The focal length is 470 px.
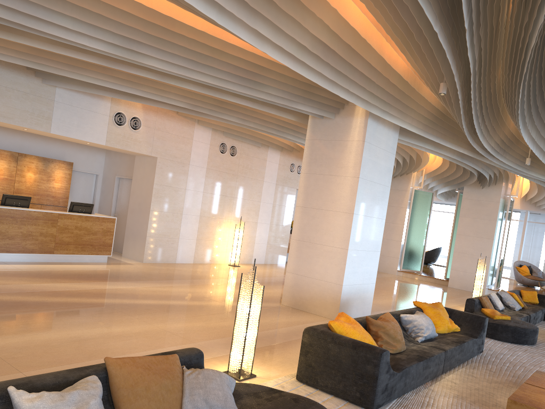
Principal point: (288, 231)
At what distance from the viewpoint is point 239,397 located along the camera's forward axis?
348 cm

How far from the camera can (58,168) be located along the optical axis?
11.8m

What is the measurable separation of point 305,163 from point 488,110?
3207mm

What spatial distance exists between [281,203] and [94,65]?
8.24 meters

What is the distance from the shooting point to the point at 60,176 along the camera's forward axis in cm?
1188

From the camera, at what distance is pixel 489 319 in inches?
346

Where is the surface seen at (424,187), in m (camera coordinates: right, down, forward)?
(6.39, -2.07, 22.16)

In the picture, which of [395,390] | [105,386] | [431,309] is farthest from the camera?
[431,309]

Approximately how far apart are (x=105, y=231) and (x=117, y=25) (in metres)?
5.64

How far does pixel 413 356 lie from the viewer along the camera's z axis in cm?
534

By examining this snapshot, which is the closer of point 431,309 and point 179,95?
point 431,309

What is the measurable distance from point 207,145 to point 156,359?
10.1 m

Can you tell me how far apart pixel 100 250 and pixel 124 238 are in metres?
2.00

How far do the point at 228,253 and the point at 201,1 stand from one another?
9.81m

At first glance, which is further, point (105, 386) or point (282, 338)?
point (282, 338)

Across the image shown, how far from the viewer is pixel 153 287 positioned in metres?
8.68

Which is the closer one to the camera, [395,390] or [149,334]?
[395,390]

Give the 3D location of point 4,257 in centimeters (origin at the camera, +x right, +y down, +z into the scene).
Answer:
(-546, 49, 907)

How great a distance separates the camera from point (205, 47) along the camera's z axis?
6.62m

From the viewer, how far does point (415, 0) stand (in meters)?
4.12

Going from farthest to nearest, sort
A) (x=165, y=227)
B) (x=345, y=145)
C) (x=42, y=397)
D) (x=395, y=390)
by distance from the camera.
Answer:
(x=165, y=227)
(x=345, y=145)
(x=395, y=390)
(x=42, y=397)

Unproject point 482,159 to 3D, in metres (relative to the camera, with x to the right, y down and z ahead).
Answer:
(4.28, -1.60, 10.44)

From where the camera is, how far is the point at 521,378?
6236 millimetres
